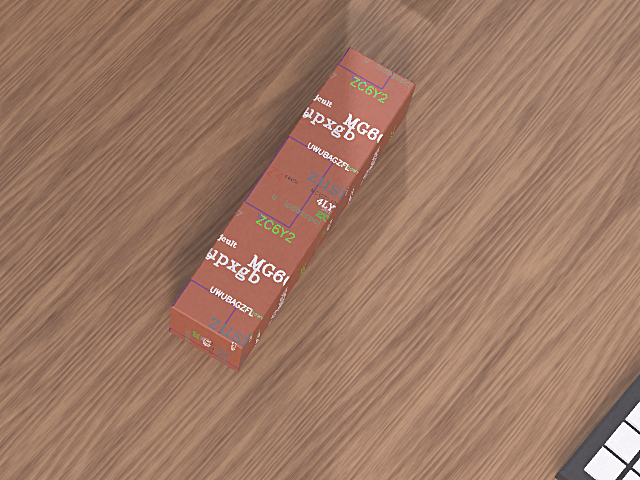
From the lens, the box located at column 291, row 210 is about 38.3 inches away.
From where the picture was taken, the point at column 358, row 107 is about 39.5 inches away.
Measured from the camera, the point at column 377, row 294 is 39.3 inches away.
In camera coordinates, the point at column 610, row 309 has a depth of 39.8 inches.
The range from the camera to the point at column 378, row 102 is 39.6 inches.
